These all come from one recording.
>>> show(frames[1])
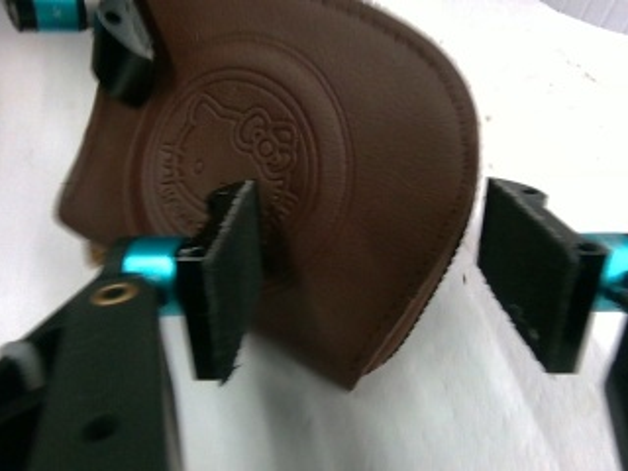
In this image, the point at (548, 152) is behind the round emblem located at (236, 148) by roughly 35 millimetres.
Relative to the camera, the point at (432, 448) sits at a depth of 108 millimetres.
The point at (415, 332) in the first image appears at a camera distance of 125 millimetres.
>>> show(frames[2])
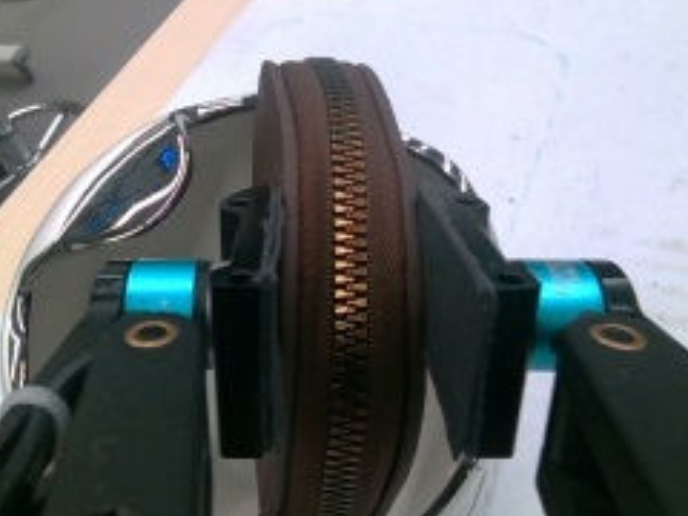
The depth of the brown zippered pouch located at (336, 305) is 94 millimetres.
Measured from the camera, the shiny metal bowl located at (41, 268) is 142 millimetres away.
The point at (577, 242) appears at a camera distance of 257 millimetres.
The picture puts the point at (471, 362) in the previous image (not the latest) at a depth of 119 millimetres.
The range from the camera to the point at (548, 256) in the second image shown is 255 millimetres.
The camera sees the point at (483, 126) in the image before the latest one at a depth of 168 millimetres.
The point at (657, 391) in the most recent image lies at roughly 67 millimetres from the camera.
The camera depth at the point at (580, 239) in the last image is 258 millimetres.
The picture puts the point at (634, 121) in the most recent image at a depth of 289 millimetres.
